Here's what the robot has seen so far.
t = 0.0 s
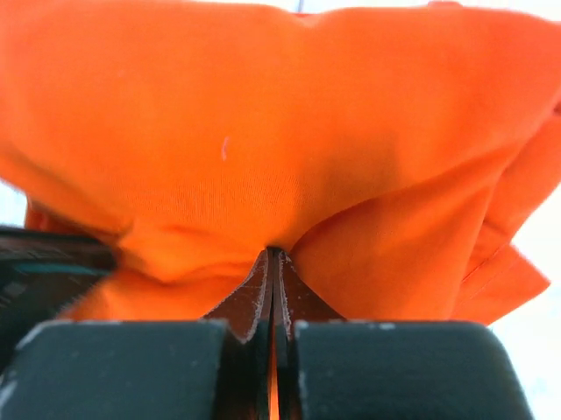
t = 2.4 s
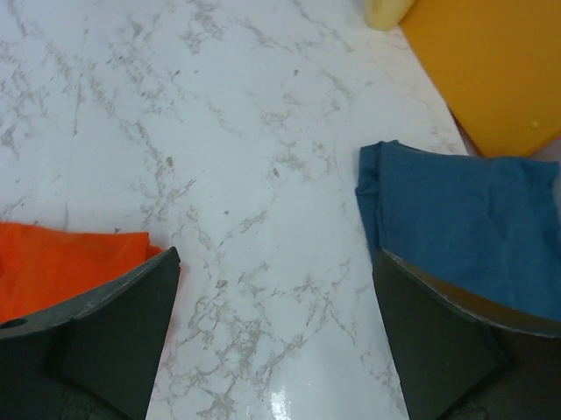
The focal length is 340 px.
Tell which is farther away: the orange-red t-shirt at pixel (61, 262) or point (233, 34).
point (233, 34)
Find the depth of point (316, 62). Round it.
0.51 m
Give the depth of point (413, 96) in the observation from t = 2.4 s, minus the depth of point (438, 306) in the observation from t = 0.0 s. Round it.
0.38 m
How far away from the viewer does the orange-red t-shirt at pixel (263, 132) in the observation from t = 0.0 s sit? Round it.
0.13 m
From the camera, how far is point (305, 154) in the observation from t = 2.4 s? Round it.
0.44 m
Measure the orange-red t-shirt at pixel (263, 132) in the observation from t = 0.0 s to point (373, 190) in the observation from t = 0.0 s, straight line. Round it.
0.05 m
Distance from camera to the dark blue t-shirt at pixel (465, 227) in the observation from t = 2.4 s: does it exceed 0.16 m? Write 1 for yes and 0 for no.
1
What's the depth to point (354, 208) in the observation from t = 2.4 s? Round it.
0.42 m
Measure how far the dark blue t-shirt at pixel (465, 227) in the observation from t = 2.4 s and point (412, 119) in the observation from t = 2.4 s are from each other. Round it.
0.18 m
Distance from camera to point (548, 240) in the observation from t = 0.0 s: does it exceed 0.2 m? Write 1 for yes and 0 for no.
0
